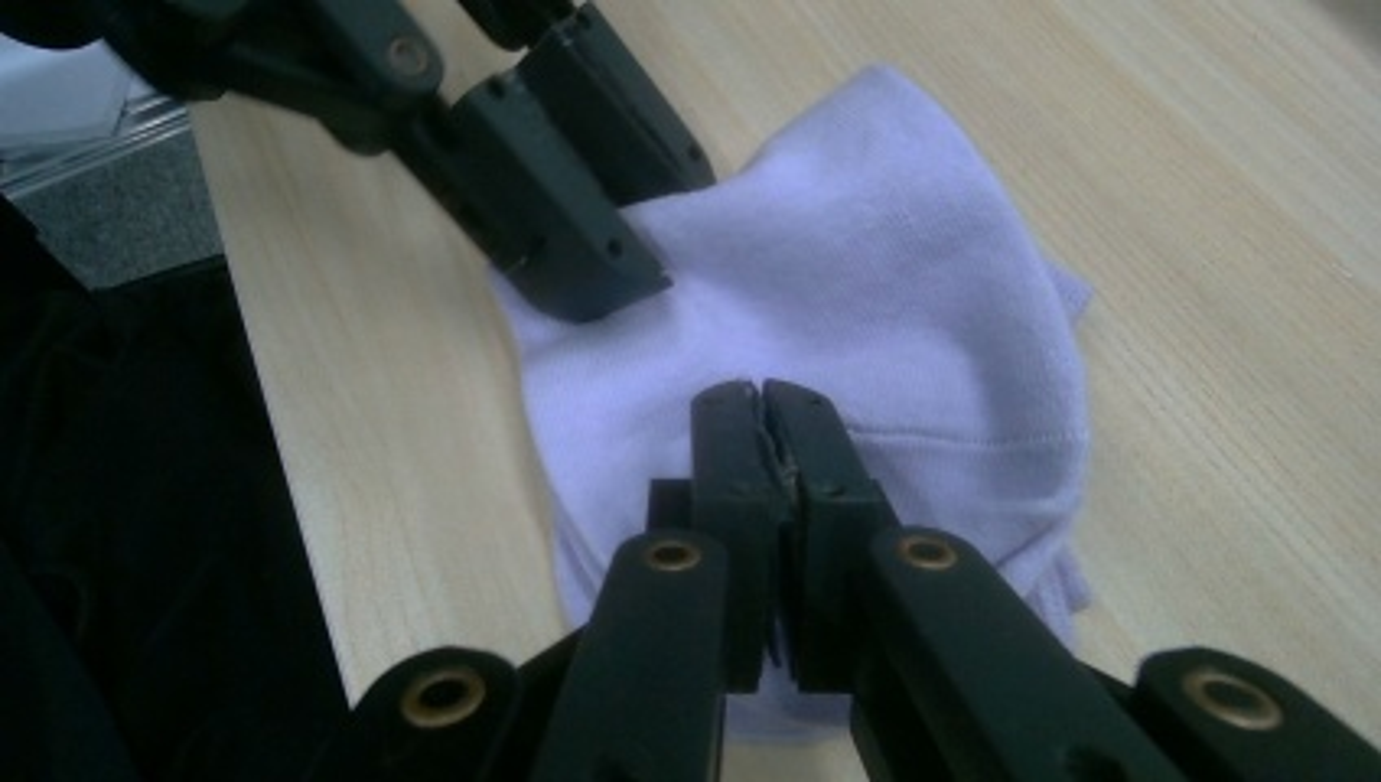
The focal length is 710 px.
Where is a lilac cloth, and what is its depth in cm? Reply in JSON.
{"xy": [871, 288], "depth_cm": 9.5}
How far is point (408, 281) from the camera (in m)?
0.14
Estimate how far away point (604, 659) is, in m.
0.05
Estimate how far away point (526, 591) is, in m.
0.12
